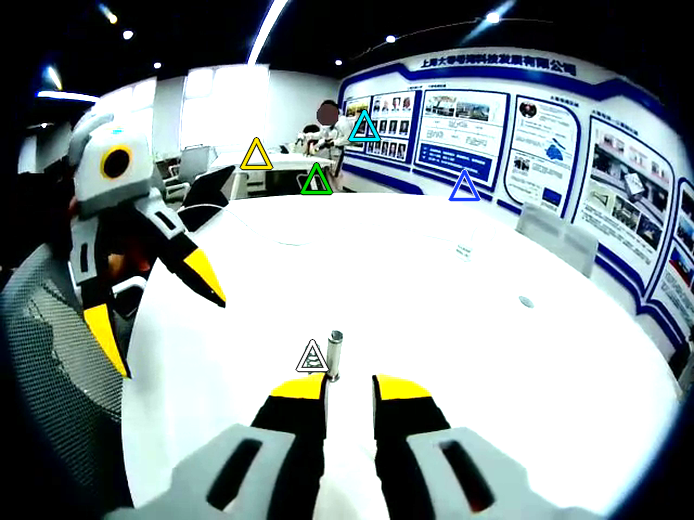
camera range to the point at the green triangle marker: 2.35 m
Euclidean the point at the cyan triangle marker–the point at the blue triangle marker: 2.25 m
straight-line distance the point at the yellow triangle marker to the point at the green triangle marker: 1.33 m
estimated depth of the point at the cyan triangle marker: 3.40 m
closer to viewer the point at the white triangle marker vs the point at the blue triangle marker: The point at the white triangle marker
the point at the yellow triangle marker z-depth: 2.85 m
